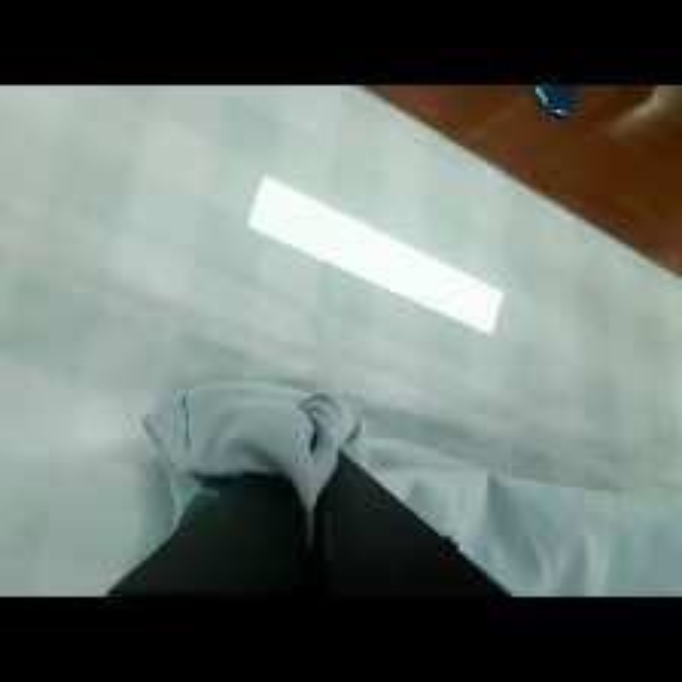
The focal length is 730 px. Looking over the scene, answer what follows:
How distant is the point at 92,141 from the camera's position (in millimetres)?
372

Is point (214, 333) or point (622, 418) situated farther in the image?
point (622, 418)

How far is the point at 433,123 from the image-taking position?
53.2 cm

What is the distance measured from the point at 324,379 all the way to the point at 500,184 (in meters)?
0.251

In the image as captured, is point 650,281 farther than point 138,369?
Yes

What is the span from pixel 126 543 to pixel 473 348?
26.7 cm

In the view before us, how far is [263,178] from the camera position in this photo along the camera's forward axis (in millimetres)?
430

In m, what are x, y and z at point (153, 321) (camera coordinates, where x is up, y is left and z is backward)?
(0.016, 0.081, -0.361)

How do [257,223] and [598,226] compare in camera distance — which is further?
[598,226]

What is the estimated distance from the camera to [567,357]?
0.545 m

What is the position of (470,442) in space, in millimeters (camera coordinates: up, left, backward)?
(-57, -96, -460)

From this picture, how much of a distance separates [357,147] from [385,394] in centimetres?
16.9

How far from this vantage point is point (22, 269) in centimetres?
33.2

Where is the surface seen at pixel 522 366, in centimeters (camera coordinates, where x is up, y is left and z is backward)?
(-1.0, -14.3, -51.2)

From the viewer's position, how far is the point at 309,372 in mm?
405

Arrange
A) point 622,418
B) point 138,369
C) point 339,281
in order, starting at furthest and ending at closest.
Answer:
point 622,418 > point 339,281 > point 138,369

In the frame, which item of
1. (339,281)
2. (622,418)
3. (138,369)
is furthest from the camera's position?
(622,418)

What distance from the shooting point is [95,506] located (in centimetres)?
31.7

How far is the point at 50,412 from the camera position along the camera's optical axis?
1.046 ft

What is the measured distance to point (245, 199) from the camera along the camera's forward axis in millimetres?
417

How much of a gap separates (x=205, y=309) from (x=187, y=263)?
2.6cm

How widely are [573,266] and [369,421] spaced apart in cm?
26.4

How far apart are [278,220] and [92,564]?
0.710 ft
